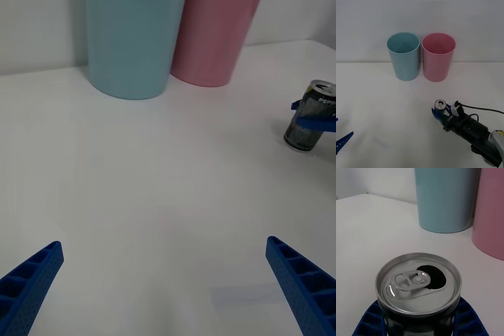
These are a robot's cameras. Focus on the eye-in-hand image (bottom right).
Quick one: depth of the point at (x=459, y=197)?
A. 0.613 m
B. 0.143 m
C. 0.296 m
C
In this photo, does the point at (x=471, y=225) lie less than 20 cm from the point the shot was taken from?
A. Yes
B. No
B
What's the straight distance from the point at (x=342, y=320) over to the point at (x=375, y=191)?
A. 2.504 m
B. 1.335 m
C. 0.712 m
C
